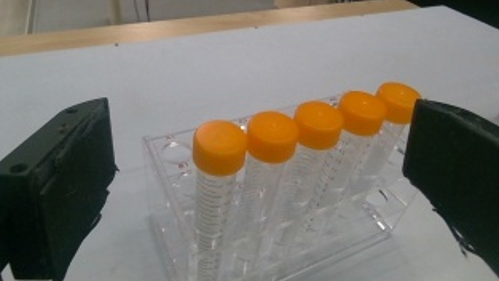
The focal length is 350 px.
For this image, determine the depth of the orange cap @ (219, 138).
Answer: 0.13 meters.
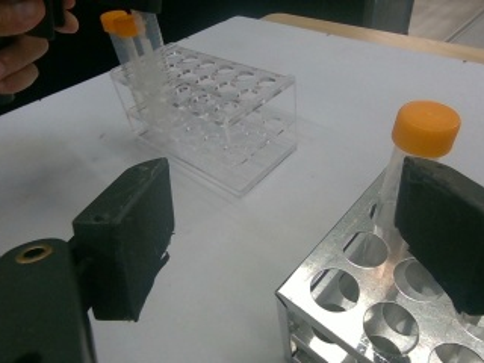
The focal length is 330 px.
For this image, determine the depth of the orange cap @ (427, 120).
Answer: 0.11 meters.
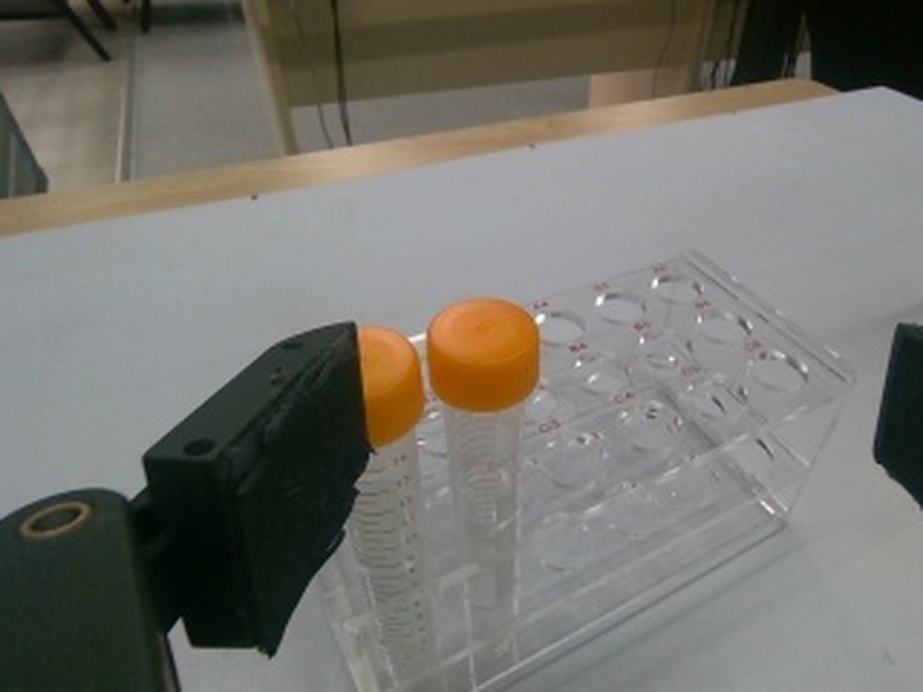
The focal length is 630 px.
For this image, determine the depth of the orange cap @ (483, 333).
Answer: 0.11 meters.
